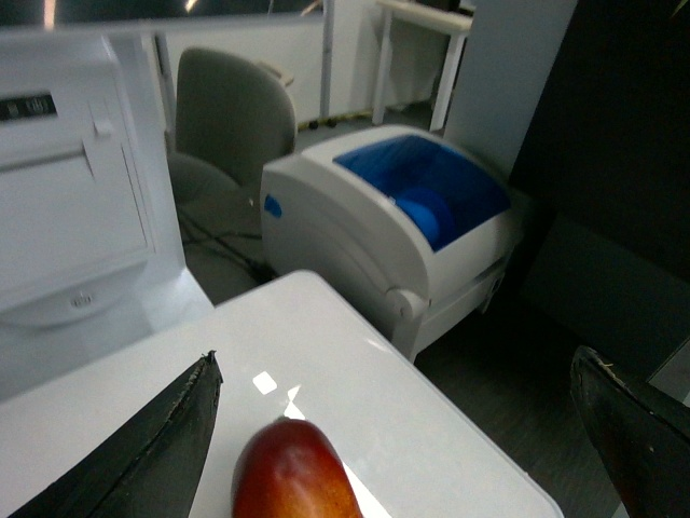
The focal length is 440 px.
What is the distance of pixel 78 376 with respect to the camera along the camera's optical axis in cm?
30.2

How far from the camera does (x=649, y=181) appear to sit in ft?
1.030

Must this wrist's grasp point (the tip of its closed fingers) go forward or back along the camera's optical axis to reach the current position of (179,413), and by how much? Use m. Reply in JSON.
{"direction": "back", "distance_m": 0.019}

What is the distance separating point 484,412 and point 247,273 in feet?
0.976

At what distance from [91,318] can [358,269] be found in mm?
228

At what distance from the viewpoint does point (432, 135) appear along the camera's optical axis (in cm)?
48.5

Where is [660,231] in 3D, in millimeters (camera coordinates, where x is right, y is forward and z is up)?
(228, 320, 28)

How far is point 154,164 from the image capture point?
33.8cm

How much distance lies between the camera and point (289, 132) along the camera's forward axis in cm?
91.5

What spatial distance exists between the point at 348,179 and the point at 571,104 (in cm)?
18.5

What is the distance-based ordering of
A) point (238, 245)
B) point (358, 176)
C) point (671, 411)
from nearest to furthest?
point (671, 411) → point (358, 176) → point (238, 245)

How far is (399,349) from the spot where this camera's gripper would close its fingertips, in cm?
29.2

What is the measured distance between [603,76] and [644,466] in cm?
32.1

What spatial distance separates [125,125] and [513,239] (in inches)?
14.51

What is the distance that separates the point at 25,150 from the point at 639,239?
16.58 inches

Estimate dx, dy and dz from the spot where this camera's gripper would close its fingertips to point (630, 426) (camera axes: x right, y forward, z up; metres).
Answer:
(0.043, -0.019, -0.007)

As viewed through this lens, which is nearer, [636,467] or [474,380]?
[636,467]

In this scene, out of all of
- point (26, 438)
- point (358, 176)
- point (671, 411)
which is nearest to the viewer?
point (671, 411)

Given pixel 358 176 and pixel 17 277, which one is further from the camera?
pixel 358 176

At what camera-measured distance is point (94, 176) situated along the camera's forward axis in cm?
28.3

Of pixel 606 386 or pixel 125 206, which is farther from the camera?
pixel 125 206

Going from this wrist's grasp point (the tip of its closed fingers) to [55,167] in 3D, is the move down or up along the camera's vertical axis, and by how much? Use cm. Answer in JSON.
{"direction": "up", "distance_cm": 8.5}

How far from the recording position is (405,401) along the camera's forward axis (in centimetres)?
32.3

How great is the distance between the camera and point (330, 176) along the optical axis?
37.1 cm

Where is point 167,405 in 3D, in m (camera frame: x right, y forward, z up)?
(-0.035, 0.081, -0.026)

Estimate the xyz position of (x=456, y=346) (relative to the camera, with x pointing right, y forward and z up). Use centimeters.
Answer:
(11.1, 47.1, -8.5)

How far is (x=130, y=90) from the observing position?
0.291m
